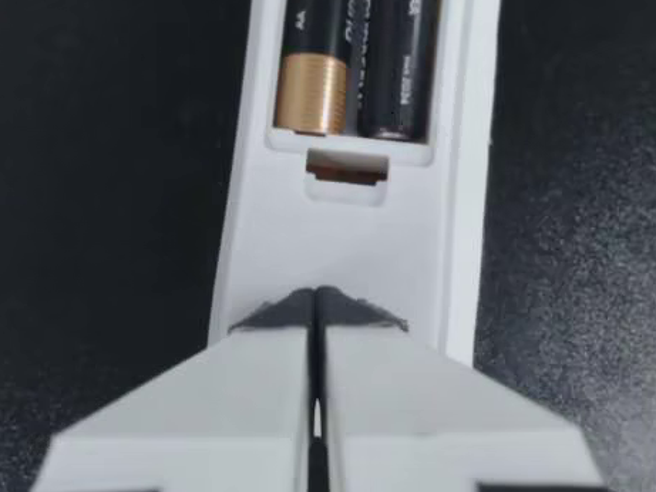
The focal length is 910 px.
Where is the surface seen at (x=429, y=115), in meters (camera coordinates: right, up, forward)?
(0.020, 0.026, 0.179)

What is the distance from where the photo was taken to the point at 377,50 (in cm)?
17.8

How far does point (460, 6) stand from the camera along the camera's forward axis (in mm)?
184

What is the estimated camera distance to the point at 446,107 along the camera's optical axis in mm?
178

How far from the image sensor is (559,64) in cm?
20.3

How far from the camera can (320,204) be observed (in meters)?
0.170

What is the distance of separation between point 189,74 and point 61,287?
0.179ft

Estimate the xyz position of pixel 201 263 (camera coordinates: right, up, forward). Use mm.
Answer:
(-27, -4, 197)

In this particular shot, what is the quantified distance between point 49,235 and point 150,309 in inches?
1.08

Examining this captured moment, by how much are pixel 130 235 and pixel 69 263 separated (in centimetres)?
1.5

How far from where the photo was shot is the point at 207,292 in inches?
7.74

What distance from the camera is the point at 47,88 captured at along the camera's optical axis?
0.201m

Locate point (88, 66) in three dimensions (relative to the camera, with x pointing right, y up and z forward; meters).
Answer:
(-0.053, 0.040, 0.201)

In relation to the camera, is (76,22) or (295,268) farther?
(76,22)

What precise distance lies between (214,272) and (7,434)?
0.056 meters

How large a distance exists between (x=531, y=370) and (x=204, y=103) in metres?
0.092

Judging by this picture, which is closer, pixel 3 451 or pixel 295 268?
pixel 295 268

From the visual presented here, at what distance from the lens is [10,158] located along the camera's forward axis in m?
0.199

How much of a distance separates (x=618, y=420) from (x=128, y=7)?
5.53 inches

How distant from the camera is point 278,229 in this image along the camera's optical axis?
0.164 meters
